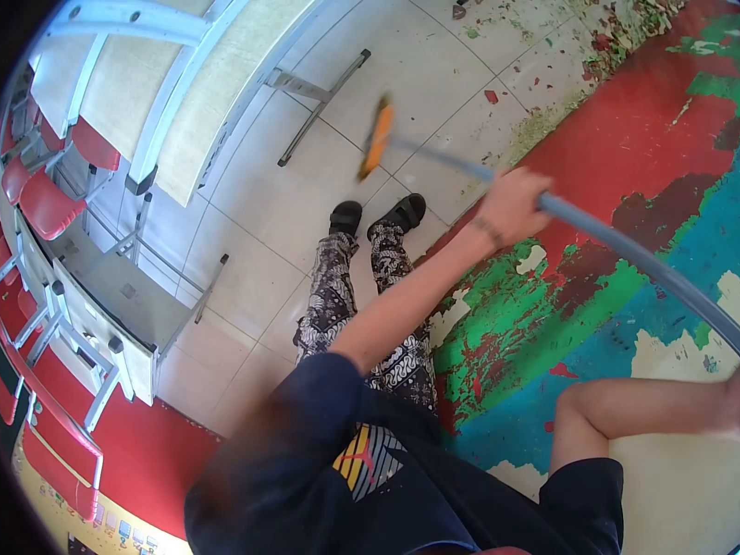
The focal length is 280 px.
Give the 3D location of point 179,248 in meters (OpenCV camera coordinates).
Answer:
(-1.054, -0.156, 1.293)

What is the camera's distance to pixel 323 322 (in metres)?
0.637

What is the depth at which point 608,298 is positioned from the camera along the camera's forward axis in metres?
0.398

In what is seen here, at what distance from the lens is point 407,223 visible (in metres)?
1.124

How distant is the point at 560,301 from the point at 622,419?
13.19 inches

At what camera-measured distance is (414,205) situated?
3.613ft

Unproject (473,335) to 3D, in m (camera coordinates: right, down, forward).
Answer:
(0.263, 0.151, 0.682)

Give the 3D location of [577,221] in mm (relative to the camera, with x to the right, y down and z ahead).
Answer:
(224, -63, 244)

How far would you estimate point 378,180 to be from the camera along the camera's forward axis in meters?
1.070

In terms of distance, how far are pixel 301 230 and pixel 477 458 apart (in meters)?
1.077

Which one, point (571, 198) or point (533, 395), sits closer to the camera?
point (533, 395)

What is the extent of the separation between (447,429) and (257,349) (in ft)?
4.694

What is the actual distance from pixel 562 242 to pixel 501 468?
536mm

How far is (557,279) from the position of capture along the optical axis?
0.543 metres

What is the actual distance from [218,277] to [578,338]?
5.022ft

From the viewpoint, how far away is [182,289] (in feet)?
4.615

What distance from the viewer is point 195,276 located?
1363 mm

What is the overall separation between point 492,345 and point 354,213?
0.749 m

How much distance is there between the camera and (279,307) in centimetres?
147.2
